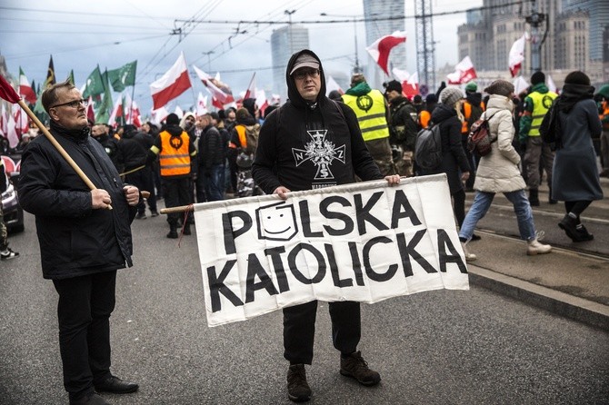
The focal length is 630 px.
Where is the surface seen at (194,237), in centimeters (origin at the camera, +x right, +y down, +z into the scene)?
(-174, 55, 991)

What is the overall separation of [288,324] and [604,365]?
6.54 ft

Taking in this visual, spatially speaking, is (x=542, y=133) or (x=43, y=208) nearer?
(x=43, y=208)

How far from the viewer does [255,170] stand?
12.9 ft

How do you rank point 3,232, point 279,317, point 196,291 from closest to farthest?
point 279,317
point 196,291
point 3,232

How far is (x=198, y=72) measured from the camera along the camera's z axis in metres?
18.7

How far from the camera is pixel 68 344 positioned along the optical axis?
362 cm

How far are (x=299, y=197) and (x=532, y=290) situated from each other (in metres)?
2.56

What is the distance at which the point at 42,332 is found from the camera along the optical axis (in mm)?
5258

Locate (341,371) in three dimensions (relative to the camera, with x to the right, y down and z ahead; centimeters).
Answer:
(23, 108, 401)

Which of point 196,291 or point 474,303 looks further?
point 196,291

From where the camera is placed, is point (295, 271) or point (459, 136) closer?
point (295, 271)

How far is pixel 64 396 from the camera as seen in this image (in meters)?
3.92

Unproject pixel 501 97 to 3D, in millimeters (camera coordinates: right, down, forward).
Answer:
(2057, -1097, 6582)

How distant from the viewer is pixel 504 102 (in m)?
6.55

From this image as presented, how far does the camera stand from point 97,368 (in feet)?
12.9

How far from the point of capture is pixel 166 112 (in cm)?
2100

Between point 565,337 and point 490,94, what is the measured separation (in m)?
3.30

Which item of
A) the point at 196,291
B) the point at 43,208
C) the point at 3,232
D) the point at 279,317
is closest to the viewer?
the point at 43,208

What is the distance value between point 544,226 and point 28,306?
628 centimetres

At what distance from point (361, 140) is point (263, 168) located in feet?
2.16

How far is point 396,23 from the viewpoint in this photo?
7325 centimetres

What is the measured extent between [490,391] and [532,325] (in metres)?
1.27
